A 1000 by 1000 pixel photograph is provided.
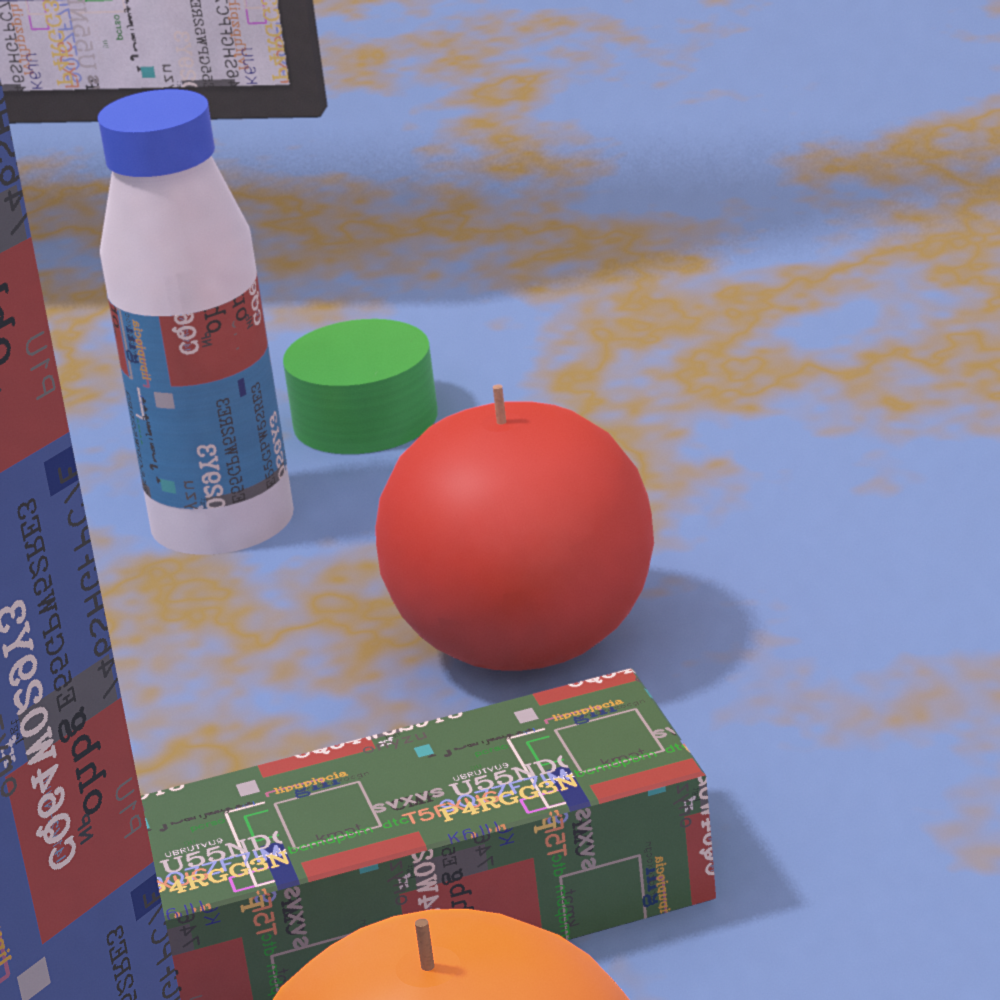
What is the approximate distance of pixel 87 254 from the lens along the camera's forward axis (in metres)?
1.041

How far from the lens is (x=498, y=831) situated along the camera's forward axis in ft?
2.145

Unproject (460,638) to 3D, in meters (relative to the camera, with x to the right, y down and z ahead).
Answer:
(-0.010, 0.035, 0.750)

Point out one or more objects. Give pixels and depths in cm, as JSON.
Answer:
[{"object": "cap", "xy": [360, 386], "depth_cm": 87.8}]

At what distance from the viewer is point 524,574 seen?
2.416 feet

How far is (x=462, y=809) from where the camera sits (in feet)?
2.168

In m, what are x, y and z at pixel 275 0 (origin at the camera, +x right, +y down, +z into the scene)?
(-0.069, -0.154, 0.914)

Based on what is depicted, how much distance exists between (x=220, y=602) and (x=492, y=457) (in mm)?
116

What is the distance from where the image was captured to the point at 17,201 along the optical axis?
420mm

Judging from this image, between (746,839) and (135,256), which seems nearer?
(746,839)

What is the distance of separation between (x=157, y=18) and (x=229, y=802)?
33.7cm

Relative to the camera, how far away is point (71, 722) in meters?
0.454

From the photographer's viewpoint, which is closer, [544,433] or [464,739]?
[464,739]

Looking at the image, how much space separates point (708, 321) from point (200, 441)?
194mm

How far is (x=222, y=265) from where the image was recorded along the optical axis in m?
0.808

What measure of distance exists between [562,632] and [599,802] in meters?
0.095

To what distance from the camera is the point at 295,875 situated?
646 millimetres

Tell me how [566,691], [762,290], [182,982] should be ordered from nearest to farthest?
[182,982] < [566,691] < [762,290]
